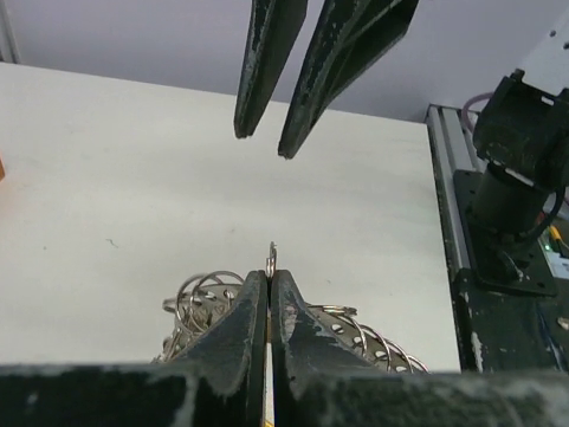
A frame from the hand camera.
Give the 3D distance separating point (418, 170) and point (43, 402). -> 57.4 centimetres
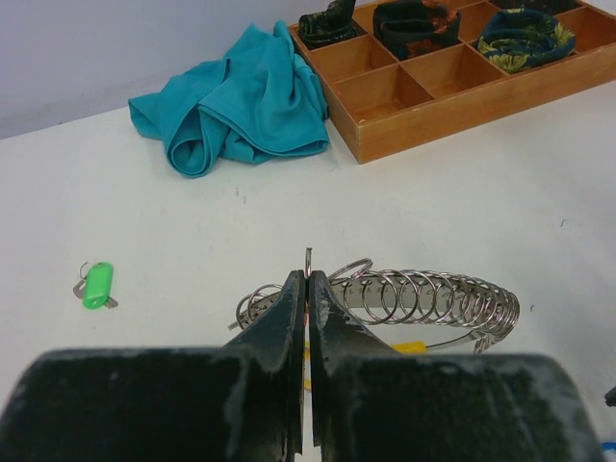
Give the 3D distance separating point (118, 90) and point (445, 206). -> 47.5 centimetres
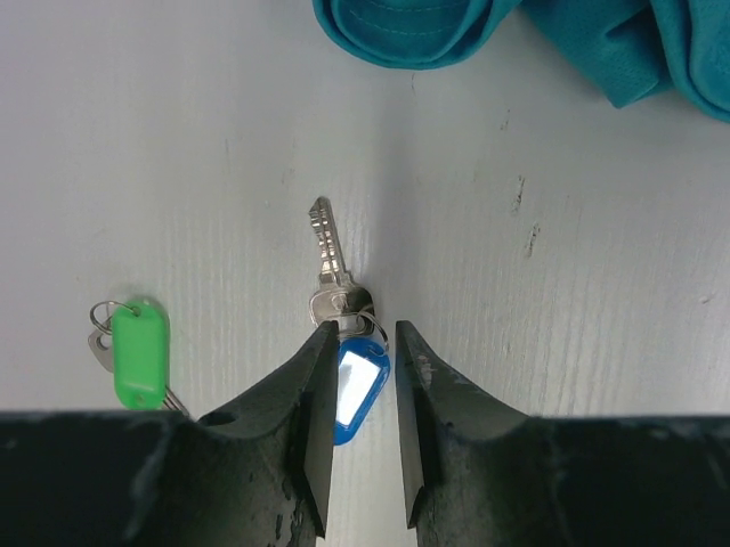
Give the 3D distance separating point (283, 106) and point (172, 341). -> 10.2 centimetres
